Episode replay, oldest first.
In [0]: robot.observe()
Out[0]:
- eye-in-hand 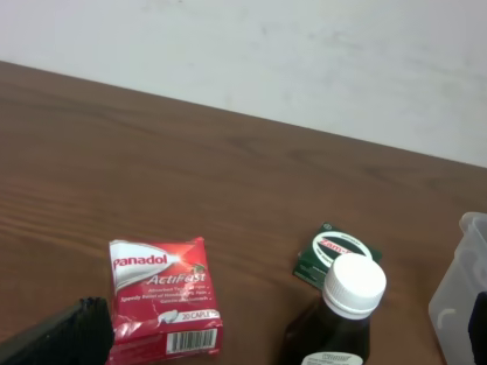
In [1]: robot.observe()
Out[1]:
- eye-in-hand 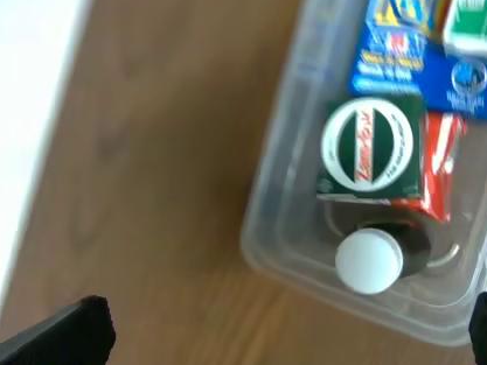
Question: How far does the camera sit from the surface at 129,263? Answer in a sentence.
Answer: Along the camera's viewing axis, the surface at 129,263 is 40.7 centimeters out.

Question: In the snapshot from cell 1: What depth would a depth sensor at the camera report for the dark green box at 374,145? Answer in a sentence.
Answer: The dark green box at 374,145 appears at a camera distance of 21.9 centimeters.

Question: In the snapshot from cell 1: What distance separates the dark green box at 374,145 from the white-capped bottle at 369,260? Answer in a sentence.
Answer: Between the dark green box at 374,145 and the white-capped bottle at 369,260, the distance is 7.7 centimeters.

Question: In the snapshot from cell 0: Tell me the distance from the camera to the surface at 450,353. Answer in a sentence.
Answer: Measured from the camera, the surface at 450,353 is 28.1 centimeters away.

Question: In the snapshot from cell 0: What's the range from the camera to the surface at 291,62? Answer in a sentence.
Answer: Looking through the camera, the surface at 291,62 is about 55.9 centimeters away.

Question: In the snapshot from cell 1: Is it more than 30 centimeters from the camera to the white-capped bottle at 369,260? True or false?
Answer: False.

